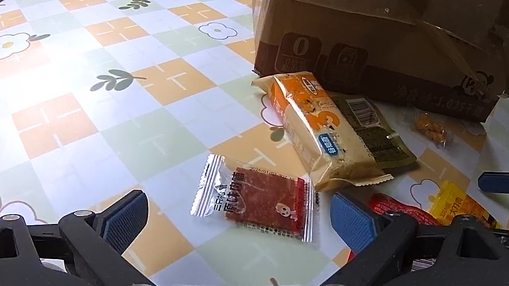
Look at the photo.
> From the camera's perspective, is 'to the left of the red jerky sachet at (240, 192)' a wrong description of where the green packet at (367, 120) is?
yes
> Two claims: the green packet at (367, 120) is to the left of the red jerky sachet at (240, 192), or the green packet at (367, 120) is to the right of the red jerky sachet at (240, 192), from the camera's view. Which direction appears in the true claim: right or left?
right
